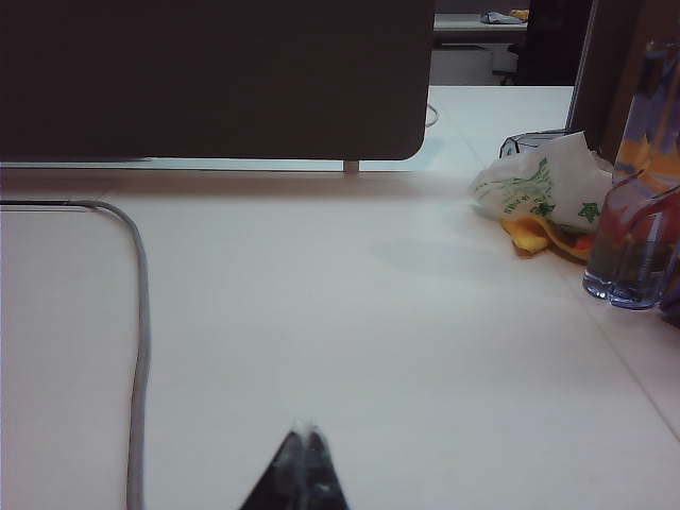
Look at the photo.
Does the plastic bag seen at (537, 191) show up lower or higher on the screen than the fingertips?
higher

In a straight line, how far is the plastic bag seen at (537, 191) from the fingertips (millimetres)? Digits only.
400

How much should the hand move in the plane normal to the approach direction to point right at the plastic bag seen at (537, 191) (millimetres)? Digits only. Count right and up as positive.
(188, -48)

